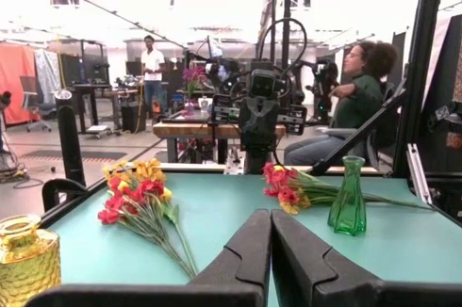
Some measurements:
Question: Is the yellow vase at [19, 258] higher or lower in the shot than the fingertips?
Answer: lower

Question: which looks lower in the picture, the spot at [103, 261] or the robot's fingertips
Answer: the spot at [103, 261]

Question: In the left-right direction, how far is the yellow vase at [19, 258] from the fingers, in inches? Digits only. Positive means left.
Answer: 9.6

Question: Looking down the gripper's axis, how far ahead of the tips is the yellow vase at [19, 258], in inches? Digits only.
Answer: 6.6

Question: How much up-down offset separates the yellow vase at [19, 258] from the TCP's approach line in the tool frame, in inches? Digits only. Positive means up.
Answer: -5.3

